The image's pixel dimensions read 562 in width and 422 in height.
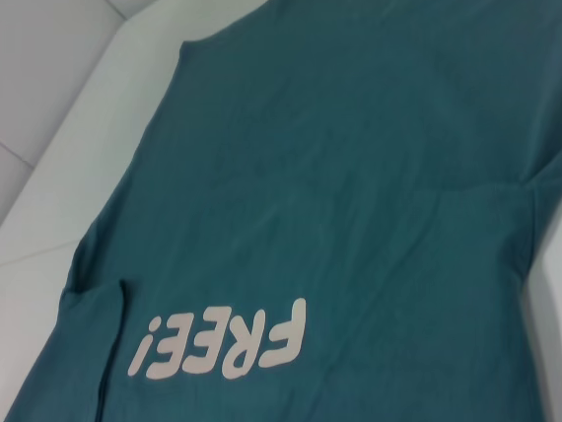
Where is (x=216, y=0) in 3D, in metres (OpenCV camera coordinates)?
(-0.099, -0.323, 0.922)

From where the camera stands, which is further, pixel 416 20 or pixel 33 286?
pixel 33 286

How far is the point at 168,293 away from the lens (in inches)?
20.35

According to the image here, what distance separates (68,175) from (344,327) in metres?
0.64

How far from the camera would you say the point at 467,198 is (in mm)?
365

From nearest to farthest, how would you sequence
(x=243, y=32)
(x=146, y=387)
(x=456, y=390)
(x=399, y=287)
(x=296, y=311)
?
(x=456, y=390) < (x=399, y=287) < (x=296, y=311) < (x=146, y=387) < (x=243, y=32)

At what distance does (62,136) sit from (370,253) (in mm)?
777

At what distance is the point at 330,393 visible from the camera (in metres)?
0.34

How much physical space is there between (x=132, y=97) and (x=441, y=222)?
0.65 meters

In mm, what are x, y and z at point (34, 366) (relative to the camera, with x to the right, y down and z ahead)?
(-235, 148, 574)

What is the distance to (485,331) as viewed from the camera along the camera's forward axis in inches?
11.97

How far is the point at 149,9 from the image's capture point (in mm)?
1150

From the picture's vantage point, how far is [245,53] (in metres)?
0.72

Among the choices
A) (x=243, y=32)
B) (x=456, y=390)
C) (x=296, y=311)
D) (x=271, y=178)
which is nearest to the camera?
(x=456, y=390)

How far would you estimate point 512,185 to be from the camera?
34.9 cm

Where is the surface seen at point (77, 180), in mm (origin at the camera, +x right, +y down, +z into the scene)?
(-287, -42, 847)

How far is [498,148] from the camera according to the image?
0.37 m

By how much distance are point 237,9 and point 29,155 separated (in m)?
0.45

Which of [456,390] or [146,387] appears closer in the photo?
[456,390]

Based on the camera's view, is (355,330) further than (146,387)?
No

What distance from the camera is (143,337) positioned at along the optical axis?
1.639ft

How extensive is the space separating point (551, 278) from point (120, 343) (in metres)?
0.36

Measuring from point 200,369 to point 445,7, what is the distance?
1.163ft
